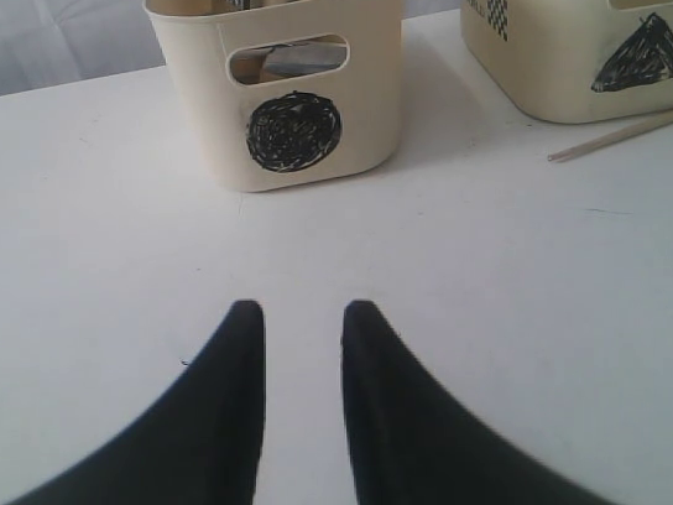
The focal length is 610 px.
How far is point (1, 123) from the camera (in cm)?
65.4
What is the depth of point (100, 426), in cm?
31.5
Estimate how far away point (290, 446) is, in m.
0.291
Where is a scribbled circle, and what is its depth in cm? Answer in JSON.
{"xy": [295, 128], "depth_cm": 43.3}
